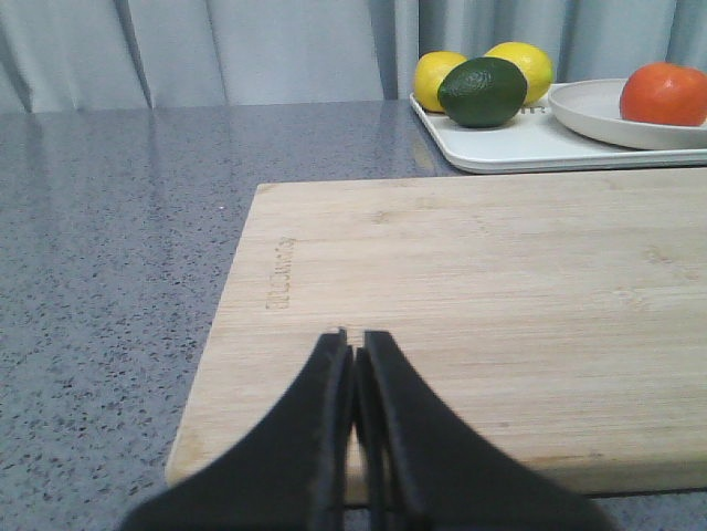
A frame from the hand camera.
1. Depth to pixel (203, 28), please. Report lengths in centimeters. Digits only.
61.8
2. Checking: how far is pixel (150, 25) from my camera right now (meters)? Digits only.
0.607
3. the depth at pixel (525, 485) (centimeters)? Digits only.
6.5
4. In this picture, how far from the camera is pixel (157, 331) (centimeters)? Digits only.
25.2
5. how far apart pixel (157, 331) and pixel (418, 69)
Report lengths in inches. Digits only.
17.3
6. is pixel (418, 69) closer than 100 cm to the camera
Yes.
